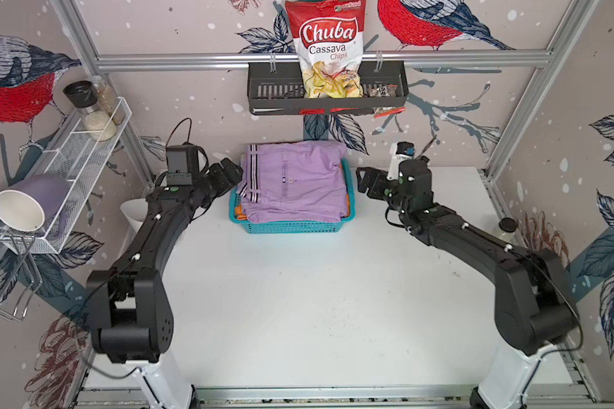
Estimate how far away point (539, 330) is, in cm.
49.2
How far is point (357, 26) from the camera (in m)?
0.819
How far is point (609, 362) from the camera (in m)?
0.805
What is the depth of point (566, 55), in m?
0.923
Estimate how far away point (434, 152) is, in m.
1.244
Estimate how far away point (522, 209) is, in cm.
111.5
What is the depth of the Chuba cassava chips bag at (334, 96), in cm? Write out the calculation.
Edge pixels: (306, 97), (362, 96)
Actual span ≈ 13.9 cm
Apparent span = √((362 - 306)² + (97 - 96)²) = 56 px
Focal length ≈ 360 px
Distance from the camera = focal length · actual span / apparent span = 360 · 13.9 / 56 = 89.4 cm
